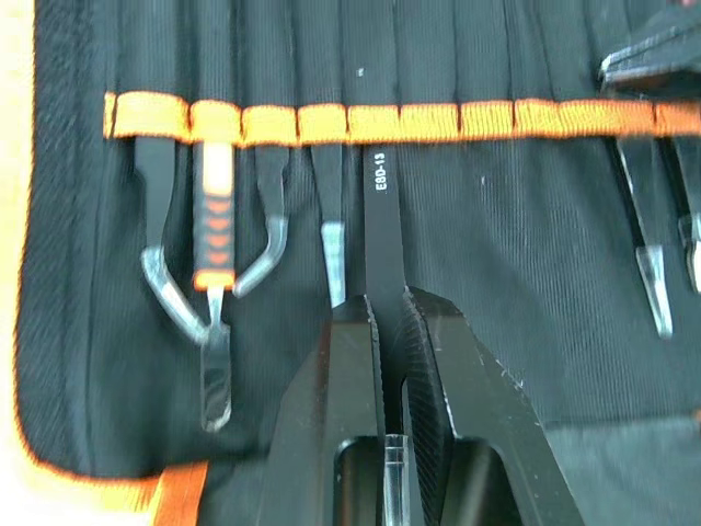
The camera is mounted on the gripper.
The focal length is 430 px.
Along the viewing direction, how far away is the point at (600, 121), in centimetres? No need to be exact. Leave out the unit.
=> 13
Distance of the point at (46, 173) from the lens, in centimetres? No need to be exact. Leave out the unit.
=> 10
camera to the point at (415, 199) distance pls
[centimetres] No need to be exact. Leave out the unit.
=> 12
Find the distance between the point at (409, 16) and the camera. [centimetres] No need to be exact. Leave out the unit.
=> 13
